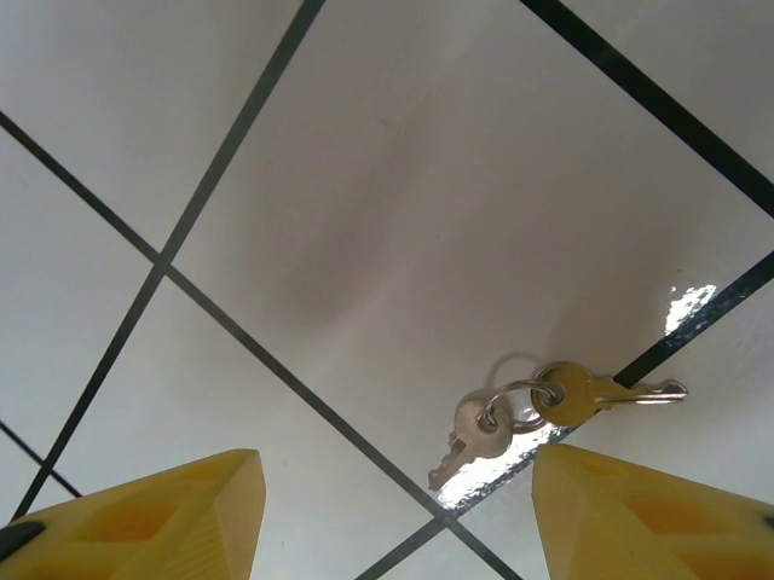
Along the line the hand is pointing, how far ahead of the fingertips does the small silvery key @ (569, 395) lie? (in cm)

The small silvery key @ (569, 395): 1.5 cm.

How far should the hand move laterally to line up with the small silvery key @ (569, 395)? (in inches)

Something like 1.5 in to the right.

